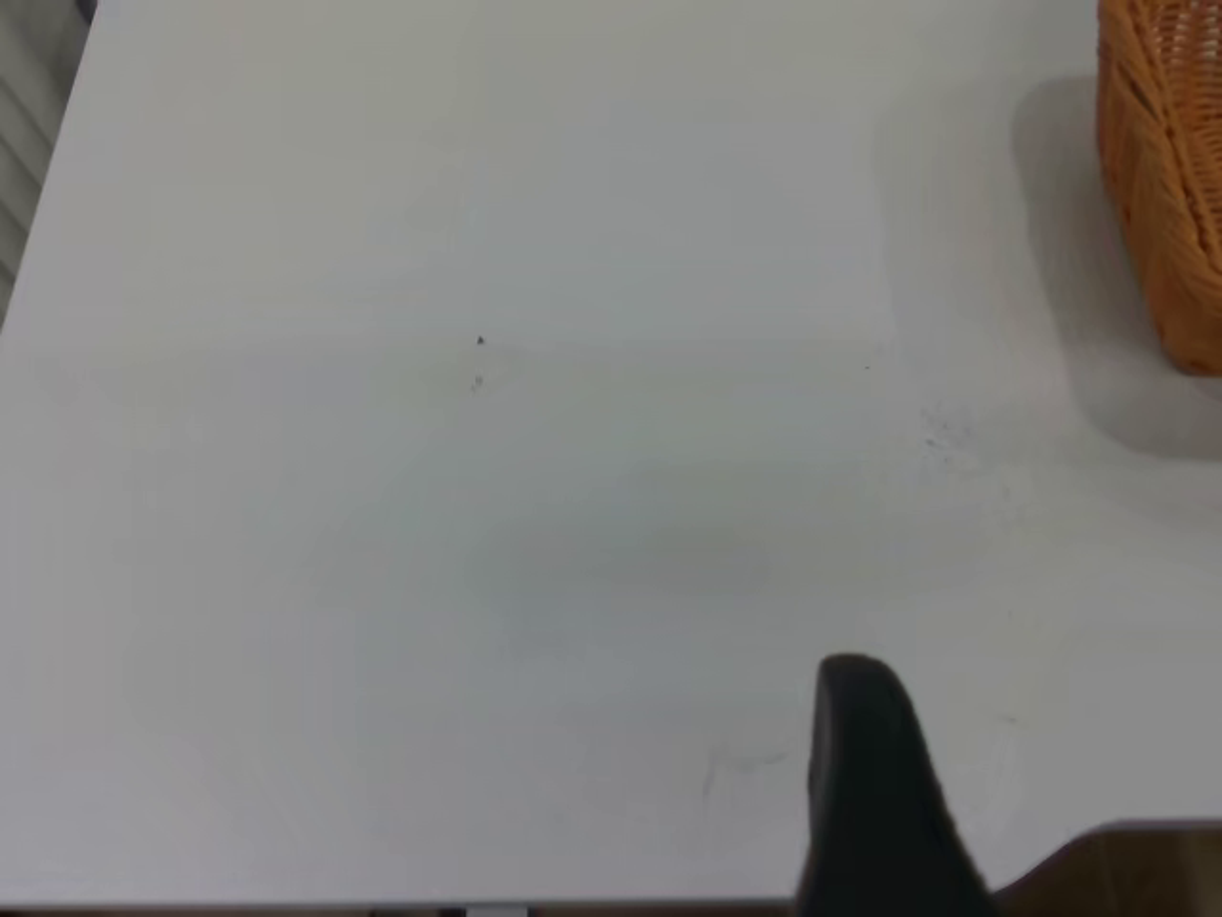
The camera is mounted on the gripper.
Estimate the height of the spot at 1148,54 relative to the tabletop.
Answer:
It's 88 millimeters up.
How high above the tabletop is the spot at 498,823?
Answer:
It's 0 millimeters up.
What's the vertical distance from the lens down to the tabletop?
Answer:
The camera is at 423 millimeters.
